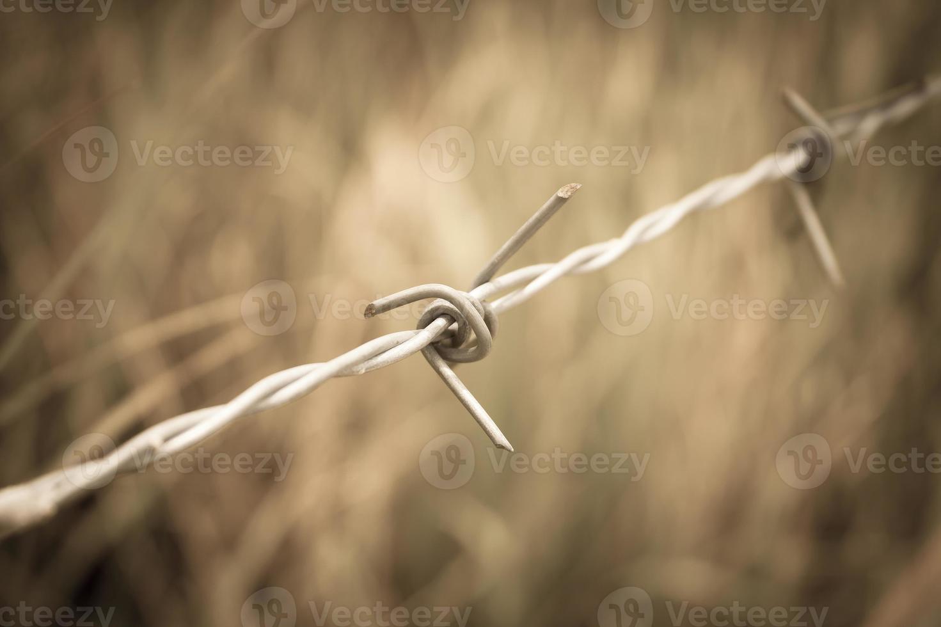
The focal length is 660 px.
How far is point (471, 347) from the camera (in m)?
0.079
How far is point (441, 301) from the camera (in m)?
0.078
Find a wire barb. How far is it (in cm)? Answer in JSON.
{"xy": [525, 233], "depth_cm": 7.6}
